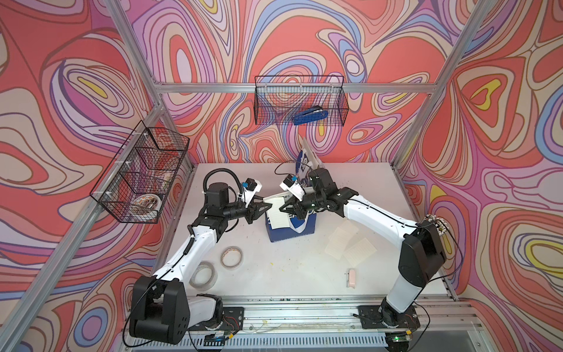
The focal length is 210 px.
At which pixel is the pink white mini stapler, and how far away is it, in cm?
(352, 272), 82.0 cm
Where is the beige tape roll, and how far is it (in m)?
(231, 257), 0.890 m
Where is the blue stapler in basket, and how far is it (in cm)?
(314, 113), 90.8 cm
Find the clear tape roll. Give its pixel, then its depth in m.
(205, 277), 0.833 m
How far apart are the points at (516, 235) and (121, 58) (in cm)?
137.3
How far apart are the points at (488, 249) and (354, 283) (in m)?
0.443
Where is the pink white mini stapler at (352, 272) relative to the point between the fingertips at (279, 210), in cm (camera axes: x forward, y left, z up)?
2.8, -27.6, -24.3
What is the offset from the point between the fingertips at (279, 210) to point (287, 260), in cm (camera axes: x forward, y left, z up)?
9.2, -3.1, -21.9
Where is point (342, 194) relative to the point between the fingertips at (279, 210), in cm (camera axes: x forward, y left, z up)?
-15.8, -19.0, 6.6
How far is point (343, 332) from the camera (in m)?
0.726
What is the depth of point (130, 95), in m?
0.789
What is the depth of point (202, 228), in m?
0.574
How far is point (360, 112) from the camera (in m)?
1.028
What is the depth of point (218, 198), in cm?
62.9
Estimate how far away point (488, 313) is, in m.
0.711
